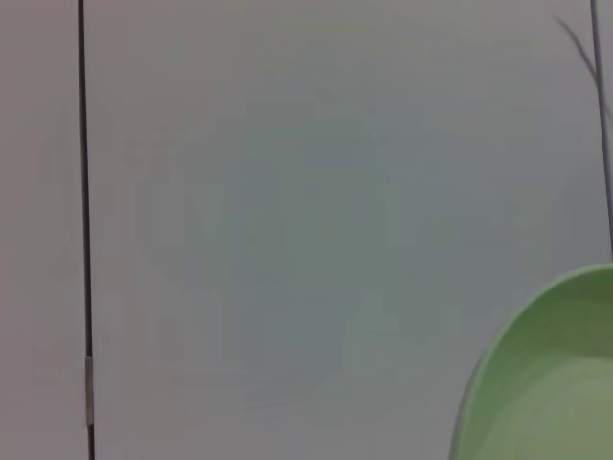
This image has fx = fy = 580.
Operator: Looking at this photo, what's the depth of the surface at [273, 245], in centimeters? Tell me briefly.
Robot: Relative to the camera, the surface at [273, 245] sits at a depth of 42.9 cm.
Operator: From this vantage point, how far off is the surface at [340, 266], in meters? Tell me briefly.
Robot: The surface at [340, 266] has a depth from the camera of 0.438 m.
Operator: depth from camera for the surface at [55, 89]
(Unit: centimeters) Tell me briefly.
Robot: The surface at [55, 89] sits 41.0 cm from the camera.
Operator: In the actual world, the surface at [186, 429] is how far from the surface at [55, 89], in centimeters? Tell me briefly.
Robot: Measured in 3D, the distance from the surface at [186, 429] to the surface at [55, 89] is 25.4 cm.
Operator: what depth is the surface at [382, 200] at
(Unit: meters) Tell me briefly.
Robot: The surface at [382, 200] sits 0.448 m from the camera.
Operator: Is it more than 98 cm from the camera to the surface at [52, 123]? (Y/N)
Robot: N
